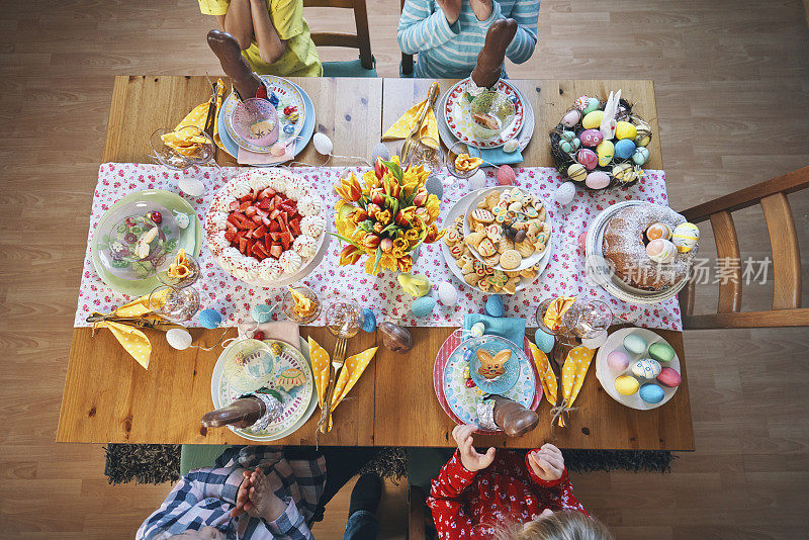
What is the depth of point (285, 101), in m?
1.50
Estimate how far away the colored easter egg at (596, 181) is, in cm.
137.3
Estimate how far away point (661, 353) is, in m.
1.30
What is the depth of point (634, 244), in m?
1.24
